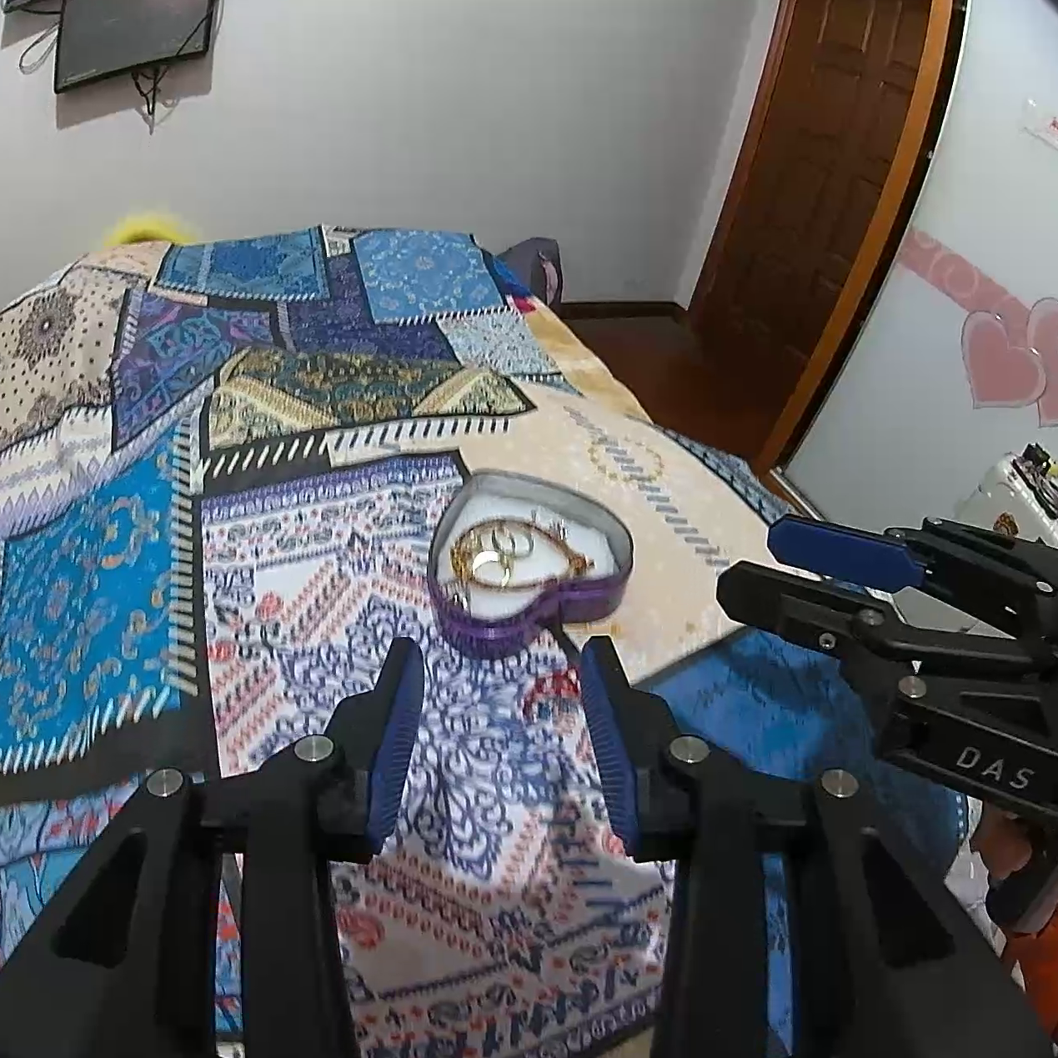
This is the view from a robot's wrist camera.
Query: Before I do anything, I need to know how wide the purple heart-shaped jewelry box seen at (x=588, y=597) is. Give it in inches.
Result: 3.7 in.
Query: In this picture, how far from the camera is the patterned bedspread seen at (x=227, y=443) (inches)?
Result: 11.5 in.
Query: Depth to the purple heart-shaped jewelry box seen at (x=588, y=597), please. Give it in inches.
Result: 9.2 in.
